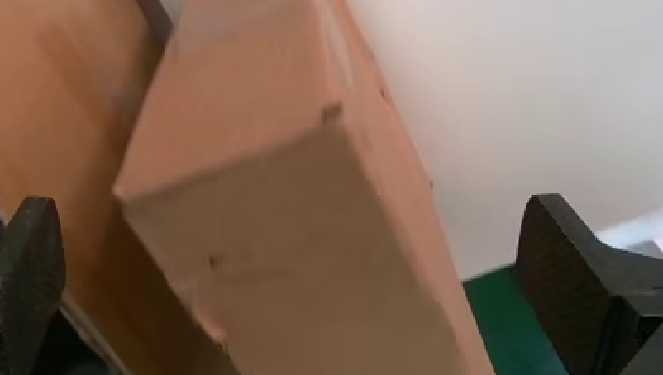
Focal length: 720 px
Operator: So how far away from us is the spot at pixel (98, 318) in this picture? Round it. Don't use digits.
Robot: Twenty-one centimetres.
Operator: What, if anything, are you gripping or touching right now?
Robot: Nothing appears to be held, as your fingers are wide apart with no visible contact with anything.
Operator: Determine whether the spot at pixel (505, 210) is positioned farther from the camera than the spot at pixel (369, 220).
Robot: Yep.
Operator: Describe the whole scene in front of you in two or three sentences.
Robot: A tan cardboard box fills the middle of the view, tilted and slightly blurred, with more brown cardboard to its left. A plain white surface is behind it on the right, with a patch of green below. Two dark gripper fingers show at the left and right edges.
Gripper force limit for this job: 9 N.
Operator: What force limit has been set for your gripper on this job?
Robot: The gripper force limit is 9 N.
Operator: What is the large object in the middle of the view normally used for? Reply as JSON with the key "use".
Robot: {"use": "packing, storing or shipping items"}
